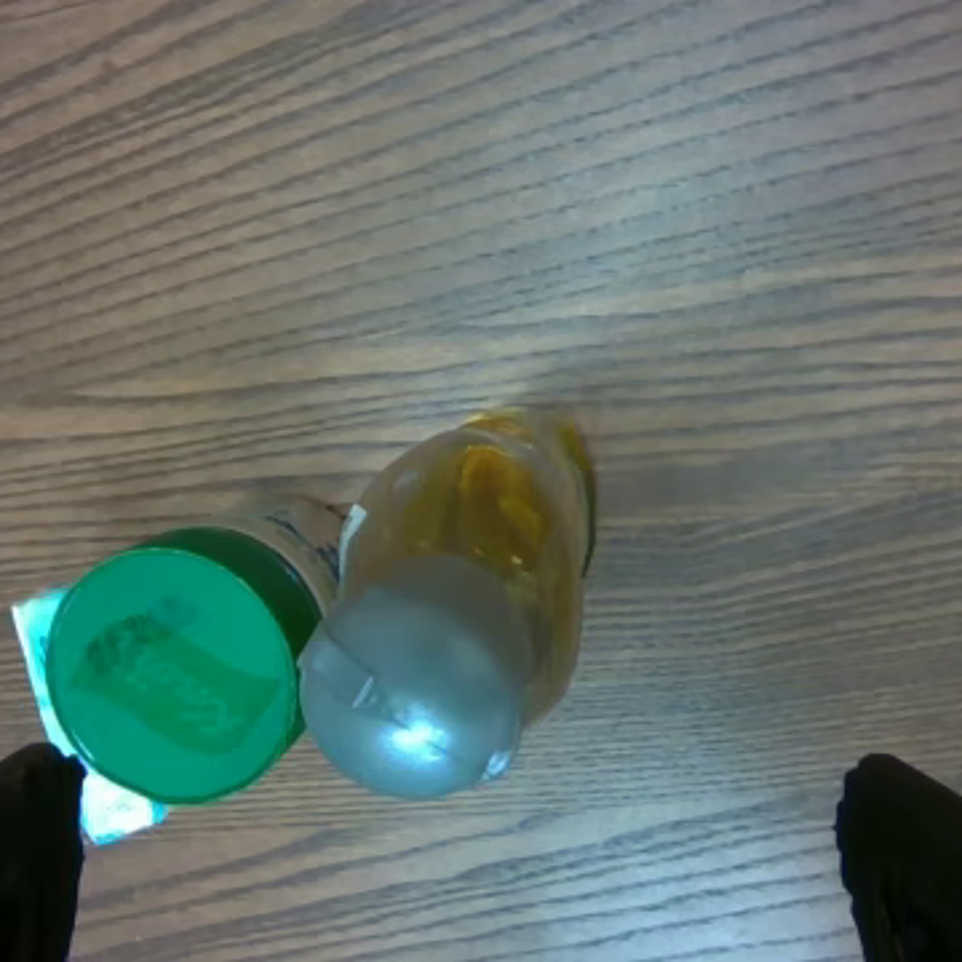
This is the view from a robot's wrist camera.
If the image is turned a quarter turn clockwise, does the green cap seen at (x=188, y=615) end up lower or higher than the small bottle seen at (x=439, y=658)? higher
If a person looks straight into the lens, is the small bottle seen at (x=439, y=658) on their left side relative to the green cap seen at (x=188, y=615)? yes
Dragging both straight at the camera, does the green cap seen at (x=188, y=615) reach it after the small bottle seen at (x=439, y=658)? yes
